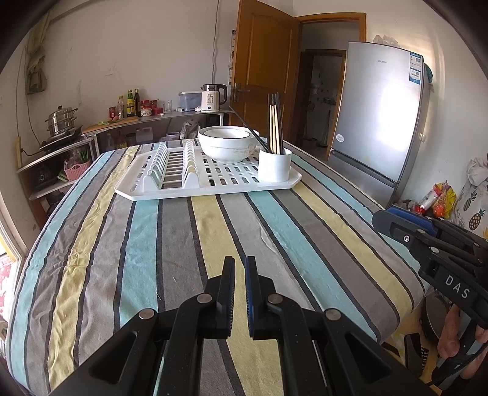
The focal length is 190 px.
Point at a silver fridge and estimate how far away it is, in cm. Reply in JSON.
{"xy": [360, 150], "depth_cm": 88.3}
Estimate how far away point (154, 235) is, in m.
0.243
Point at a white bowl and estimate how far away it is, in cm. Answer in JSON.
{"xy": [226, 143], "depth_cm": 39.5}
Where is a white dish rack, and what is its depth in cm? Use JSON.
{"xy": [165, 172], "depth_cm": 39.6}
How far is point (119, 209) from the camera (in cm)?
28.4
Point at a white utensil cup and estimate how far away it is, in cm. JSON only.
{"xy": [273, 167], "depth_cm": 36.2}
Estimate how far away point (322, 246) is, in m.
0.253
